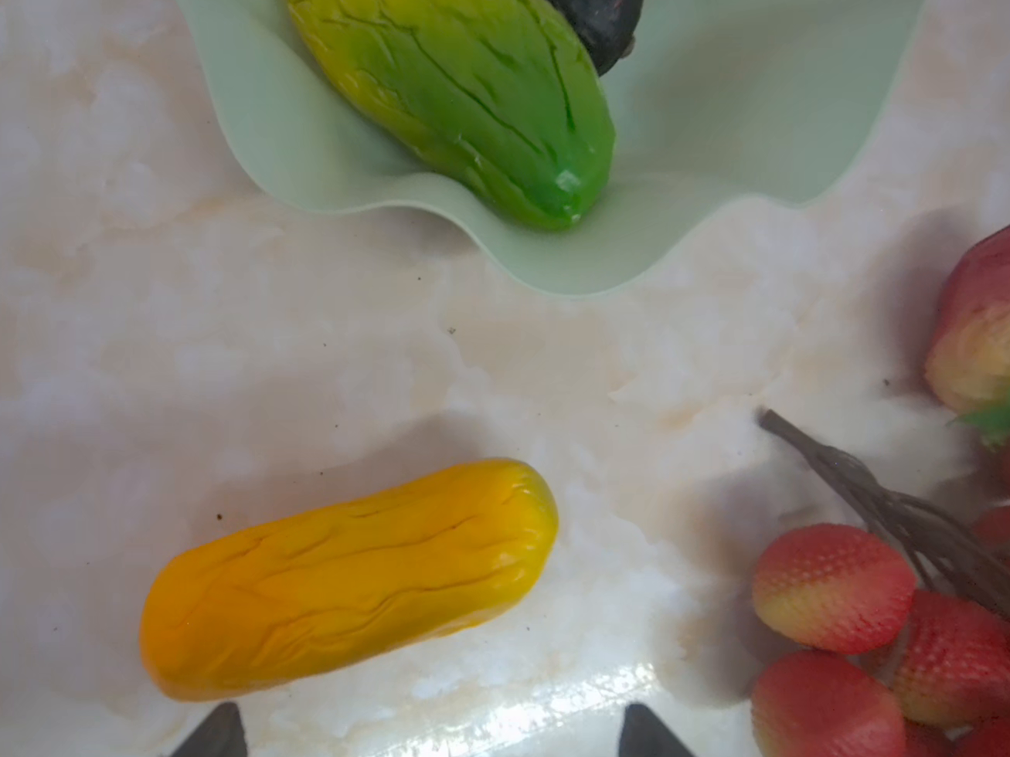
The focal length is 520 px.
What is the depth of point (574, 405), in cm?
18.7
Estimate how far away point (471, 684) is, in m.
0.176
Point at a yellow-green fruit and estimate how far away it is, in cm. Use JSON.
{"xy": [454, 56], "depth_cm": 13.9}
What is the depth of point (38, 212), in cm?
17.4
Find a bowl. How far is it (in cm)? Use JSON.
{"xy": [748, 92], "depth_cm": 16.2}
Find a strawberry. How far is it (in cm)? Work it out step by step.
Position in the image: (830, 587)
Edge pixels: (817, 647), (847, 526)
Size in the image = sqrt((847 - 817)^2 + (647 - 526)^2) = 125 px
Actual size ≈ 3.5 cm
Distance = focal length * actual size / size in the image = 520 * 3.5 / 125 = 14.6 cm
